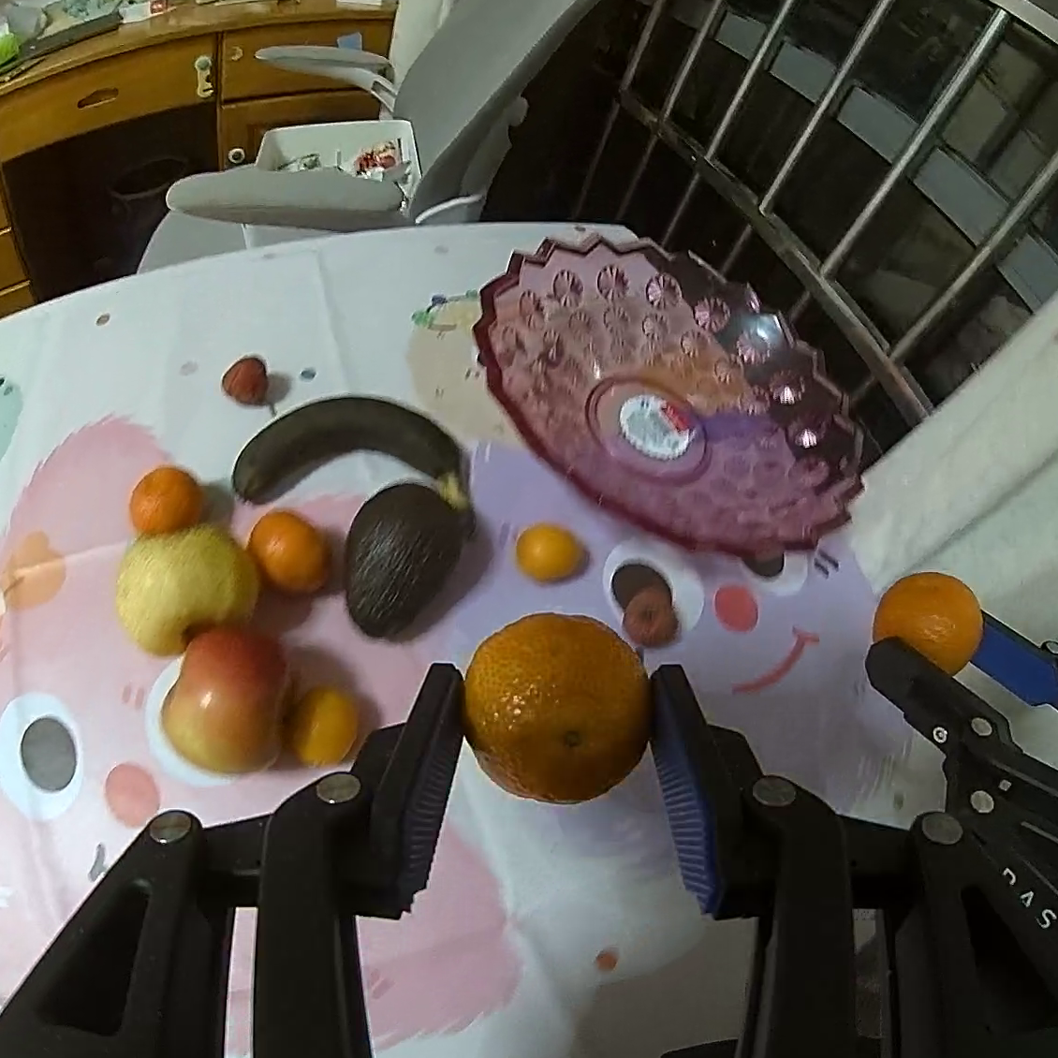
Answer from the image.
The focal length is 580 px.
### Where in 3D space is the dark avocado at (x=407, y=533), relative to the camera? Use the camera axes x right, y down, z forward and give the answer in m.
(-0.065, -0.002, 0.263)

### Report the vector from the camera to the red apple as three numbers in m, with axes x right, y down, z forward.
(-0.129, 0.070, 0.194)

